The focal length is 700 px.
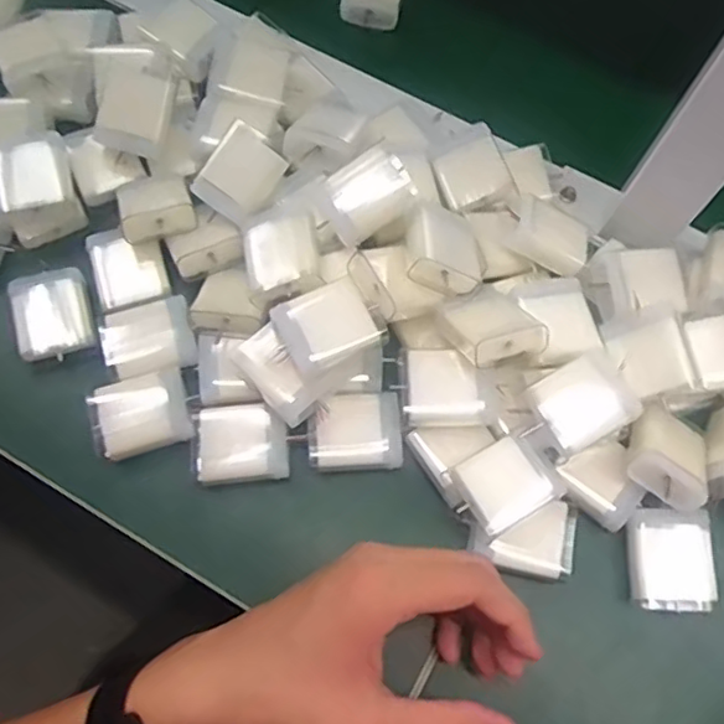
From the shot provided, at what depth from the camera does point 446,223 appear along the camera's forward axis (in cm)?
39.3

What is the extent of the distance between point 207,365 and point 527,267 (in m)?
0.198

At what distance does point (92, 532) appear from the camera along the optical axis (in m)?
1.235

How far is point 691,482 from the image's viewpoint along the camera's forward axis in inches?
14.25

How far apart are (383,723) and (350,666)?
0.097 feet

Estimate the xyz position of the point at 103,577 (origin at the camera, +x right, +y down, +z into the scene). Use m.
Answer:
(-0.463, 0.386, 1.259)

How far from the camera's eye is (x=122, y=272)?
43.3 centimetres

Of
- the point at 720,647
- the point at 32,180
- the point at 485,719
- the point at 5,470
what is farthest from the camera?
the point at 5,470

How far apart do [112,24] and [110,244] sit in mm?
180

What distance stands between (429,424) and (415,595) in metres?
0.108

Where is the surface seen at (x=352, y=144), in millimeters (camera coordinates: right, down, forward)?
(-6, -133, 428)

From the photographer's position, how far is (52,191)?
0.415 metres

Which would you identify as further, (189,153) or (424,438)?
(189,153)

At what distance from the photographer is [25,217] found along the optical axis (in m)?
0.422

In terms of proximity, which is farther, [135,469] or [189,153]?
[189,153]

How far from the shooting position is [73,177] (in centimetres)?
42.8

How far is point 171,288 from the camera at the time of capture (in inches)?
16.37

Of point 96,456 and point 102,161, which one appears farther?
point 102,161

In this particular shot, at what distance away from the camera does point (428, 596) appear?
0.986 ft

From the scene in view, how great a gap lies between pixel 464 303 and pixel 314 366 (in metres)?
0.094

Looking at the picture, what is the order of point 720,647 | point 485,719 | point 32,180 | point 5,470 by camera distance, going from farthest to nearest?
point 5,470 → point 32,180 → point 720,647 → point 485,719

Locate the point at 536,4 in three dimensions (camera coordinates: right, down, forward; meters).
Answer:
(0.180, -0.371, 0.728)

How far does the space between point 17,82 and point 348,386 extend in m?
0.293
